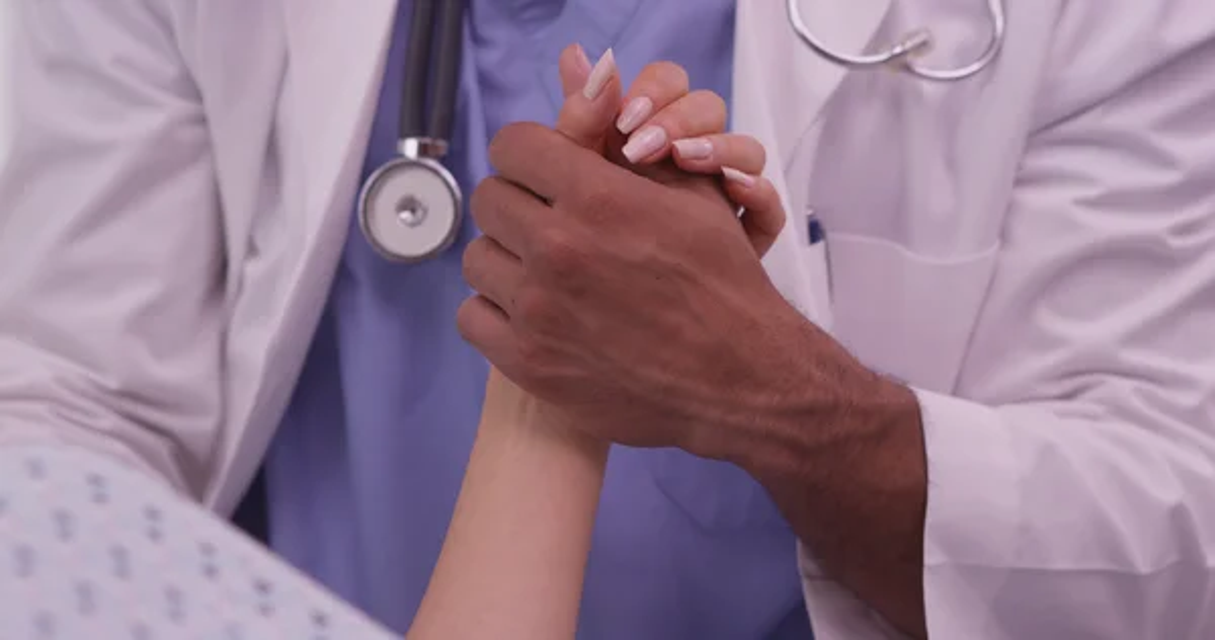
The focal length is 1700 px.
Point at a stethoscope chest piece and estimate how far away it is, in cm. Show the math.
Pixel: (410, 209)
Edge pixels: (381, 254), (440, 165)
Apparent span = sqrt((440 - 381)^2 + (254 - 165)^2) = 107 px
Actual span: about 4.5 cm
Depth = focal length * actual span / apparent span = 1700 * 4.5 / 107 = 71.5 cm
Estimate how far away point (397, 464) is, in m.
0.76
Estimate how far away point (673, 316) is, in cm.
63.0
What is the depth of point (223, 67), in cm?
73.9
